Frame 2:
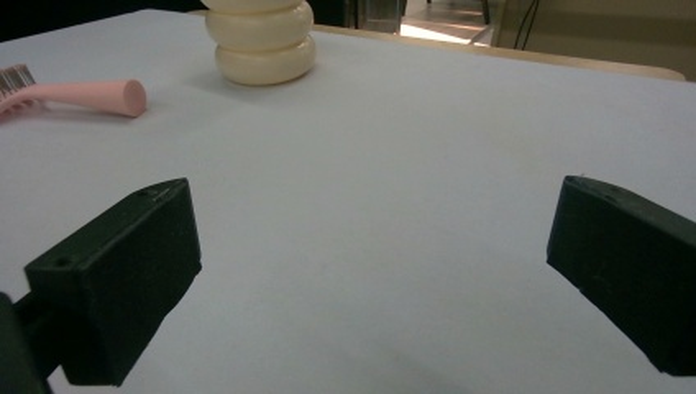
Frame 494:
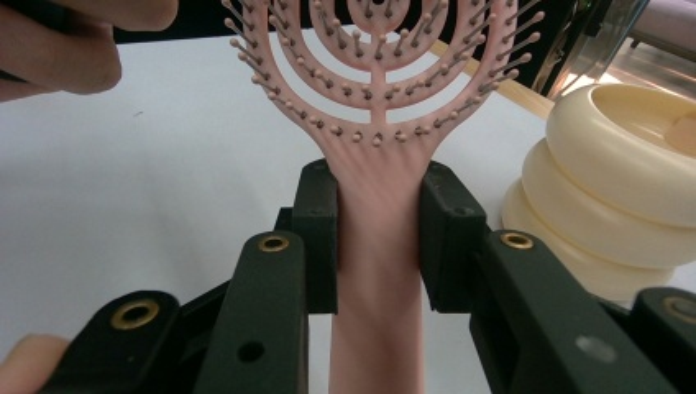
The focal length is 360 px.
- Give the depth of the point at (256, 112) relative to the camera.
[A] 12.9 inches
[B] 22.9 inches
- A
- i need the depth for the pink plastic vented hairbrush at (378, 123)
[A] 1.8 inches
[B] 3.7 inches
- B
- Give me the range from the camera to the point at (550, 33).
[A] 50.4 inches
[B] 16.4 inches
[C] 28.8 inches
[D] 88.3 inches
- A
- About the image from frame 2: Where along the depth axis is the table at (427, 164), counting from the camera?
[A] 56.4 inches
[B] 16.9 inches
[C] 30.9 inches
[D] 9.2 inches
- D
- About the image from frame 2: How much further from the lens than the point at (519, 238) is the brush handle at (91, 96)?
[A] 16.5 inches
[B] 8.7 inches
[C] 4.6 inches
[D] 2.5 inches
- C
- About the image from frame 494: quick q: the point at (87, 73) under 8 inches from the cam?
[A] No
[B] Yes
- B
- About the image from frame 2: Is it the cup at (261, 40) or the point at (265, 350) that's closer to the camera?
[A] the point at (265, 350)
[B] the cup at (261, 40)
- A
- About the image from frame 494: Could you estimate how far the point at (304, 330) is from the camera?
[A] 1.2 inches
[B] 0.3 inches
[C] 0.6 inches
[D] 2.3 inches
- D
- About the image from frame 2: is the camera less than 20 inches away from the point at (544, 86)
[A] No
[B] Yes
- B
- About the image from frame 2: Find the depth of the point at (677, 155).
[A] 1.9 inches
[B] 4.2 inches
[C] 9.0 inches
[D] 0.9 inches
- C
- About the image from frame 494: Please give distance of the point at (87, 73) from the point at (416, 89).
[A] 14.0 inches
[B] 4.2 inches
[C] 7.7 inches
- B
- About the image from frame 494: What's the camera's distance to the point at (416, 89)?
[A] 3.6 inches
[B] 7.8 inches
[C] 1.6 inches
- A
